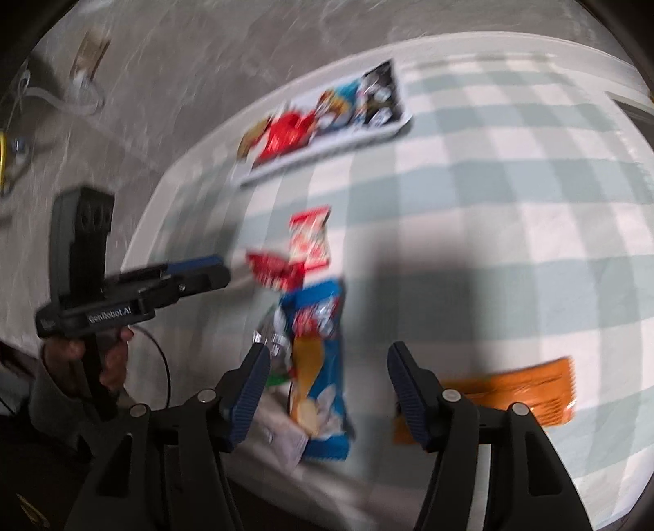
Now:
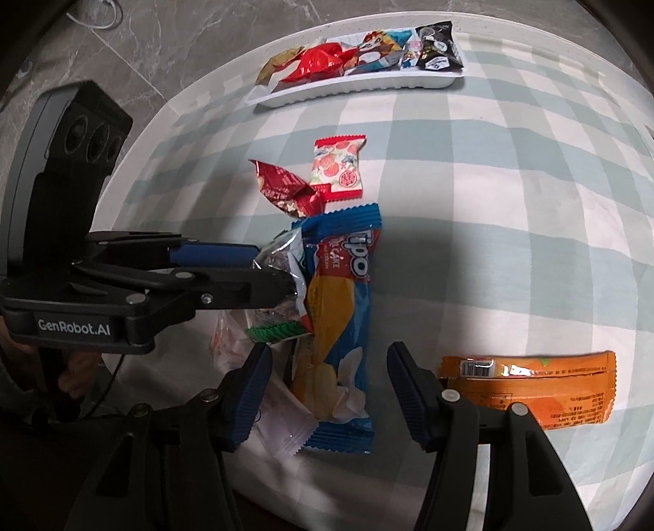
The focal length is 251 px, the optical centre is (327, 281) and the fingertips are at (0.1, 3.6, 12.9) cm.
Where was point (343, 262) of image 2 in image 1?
[314, 325]
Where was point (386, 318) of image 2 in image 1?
[352, 361]
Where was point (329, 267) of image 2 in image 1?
[305, 331]
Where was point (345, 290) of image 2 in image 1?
[317, 346]
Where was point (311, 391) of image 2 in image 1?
[301, 418]
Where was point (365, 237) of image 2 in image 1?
[328, 303]
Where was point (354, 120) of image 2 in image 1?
[320, 190]
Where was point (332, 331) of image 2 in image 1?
[310, 375]
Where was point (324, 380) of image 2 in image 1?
[309, 410]
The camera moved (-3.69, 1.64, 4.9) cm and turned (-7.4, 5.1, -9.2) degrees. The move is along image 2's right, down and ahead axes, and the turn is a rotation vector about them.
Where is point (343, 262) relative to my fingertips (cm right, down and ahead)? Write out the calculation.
Same point in image 1: (314, 325)
Lens distortion: small
With the camera's turn undone = (314, 325) rotated by (7.4, -5.1, 9.2) degrees = (288, 288)
Shift in x = 288 - 343 = -55 px
Pixels from centre = 288 - 327 = -39 px
Depth = (focal length * move right - pixels from centre * move ahead) / shift = (251 * (-3.69) - (-39) * 4.9) / (-55) = (-926.19 - (-191.1)) / (-55) = -735.09 / (-55) = 13.4 cm
Right of the camera = (x - centre x) * depth / focal length = (343 - 327) * 13.4 / 251 = 0.9 cm
Down from the camera = (y - centre y) * depth / focal length = (262 - 281) * 13.4 / 251 = -1.0 cm
From the fingertips = (right, down, depth) - fingertips = (0.9, -1.0, 13.4) - (0.1, 3.6, 12.9) = (0.8, -4.6, 0.5) cm
Between the fingers? no
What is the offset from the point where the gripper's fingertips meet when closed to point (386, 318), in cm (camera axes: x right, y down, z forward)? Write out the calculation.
Same point in image 1: (352, 361)
Lens distortion: small
With the camera's turn undone = (352, 361) rotated by (7.4, -5.1, 9.2) degrees = (319, 328)
Shift in x = 319 - 386 = -67 px
Pixels from centre = 319 - 327 = -8 px
Depth = (focal length * move right - pixels from centre * move ahead) / shift = (251 * (-3.69) - (-8) * 4.9) / (-67) = (-926.19 - (-39.2)) / (-67) = -886.99 / (-67) = 13.2 cm
Right of the camera = (x - centre x) * depth / focal length = (386 - 327) * 13.2 / 251 = 3.1 cm
Down from the camera = (y - centre y) * depth / focal length = (318 - 281) * 13.2 / 251 = 1.9 cm
From the fingertips = (right, down, depth) - fingertips = (3.1, 1.9, 13.2) - (0.1, 3.6, 12.9) = (3.0, -1.7, 0.3) cm
Between the fingers? maybe
